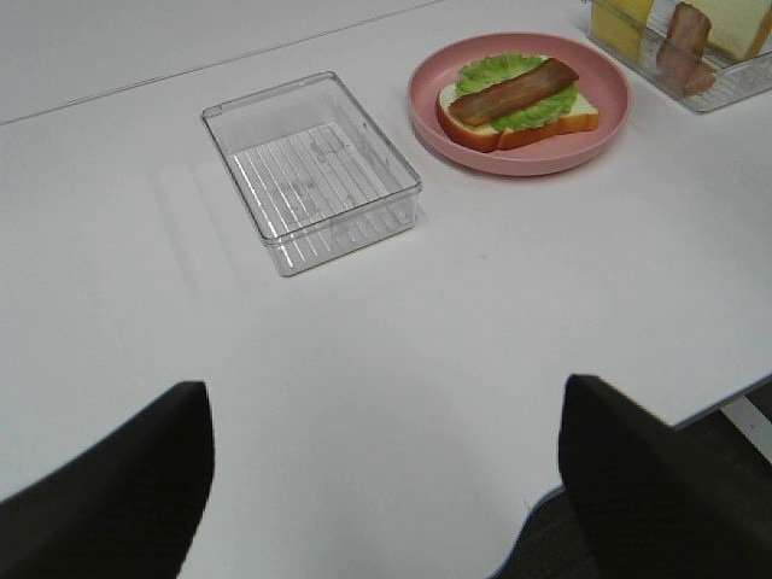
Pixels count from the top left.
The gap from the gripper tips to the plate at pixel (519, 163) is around 42.7 cm.
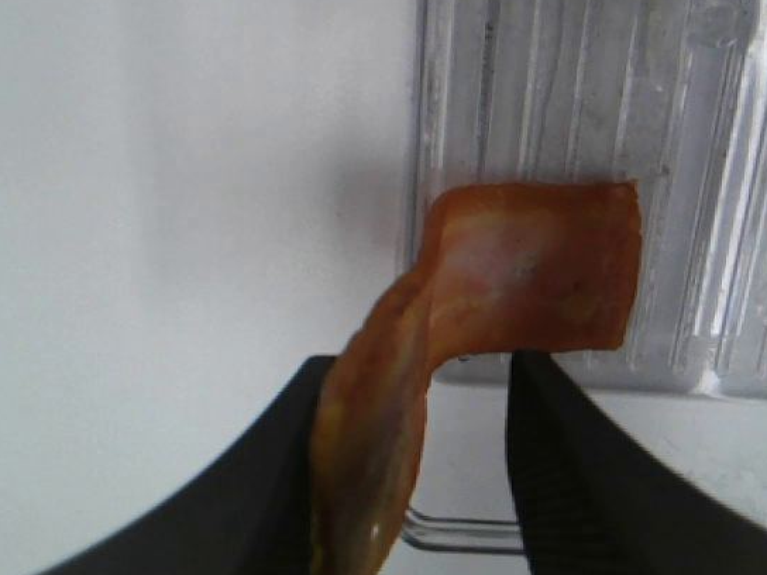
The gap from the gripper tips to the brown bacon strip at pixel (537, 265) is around 5.7 cm.
